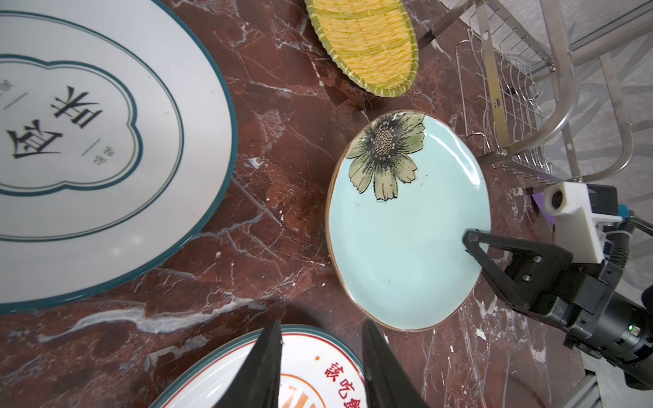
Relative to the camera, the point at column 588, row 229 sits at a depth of 22 centimetres.
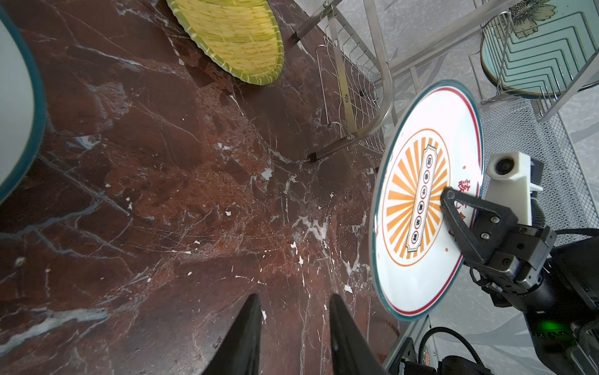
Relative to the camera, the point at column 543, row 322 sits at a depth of 25 centimetres.
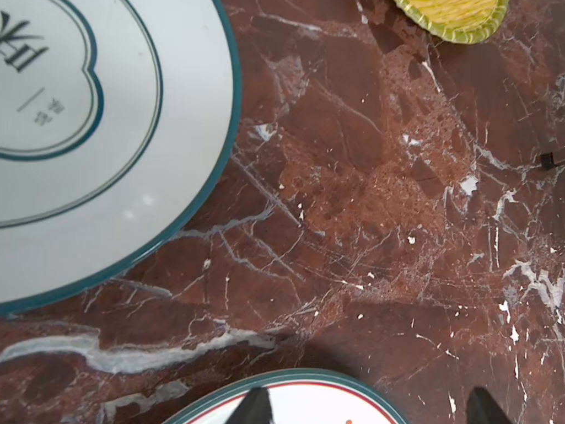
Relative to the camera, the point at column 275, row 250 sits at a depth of 23 centimetres.
